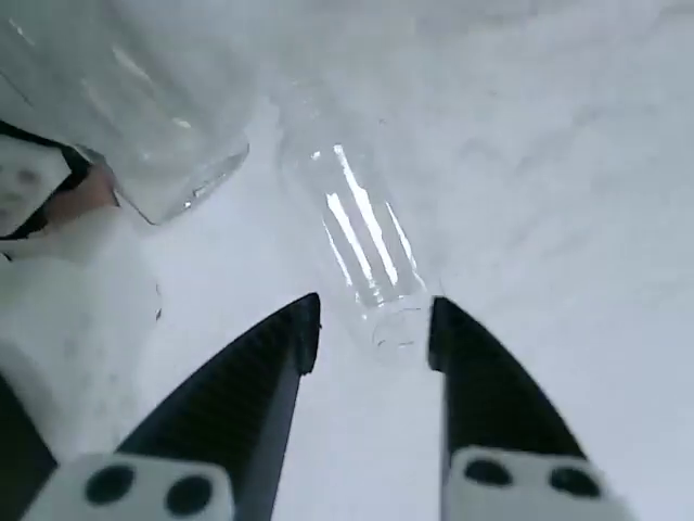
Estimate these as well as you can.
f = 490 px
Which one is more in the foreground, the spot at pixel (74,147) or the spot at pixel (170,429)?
the spot at pixel (170,429)
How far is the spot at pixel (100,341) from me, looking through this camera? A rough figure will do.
208mm
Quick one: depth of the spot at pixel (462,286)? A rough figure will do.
230mm
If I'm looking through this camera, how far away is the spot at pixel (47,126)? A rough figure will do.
178mm
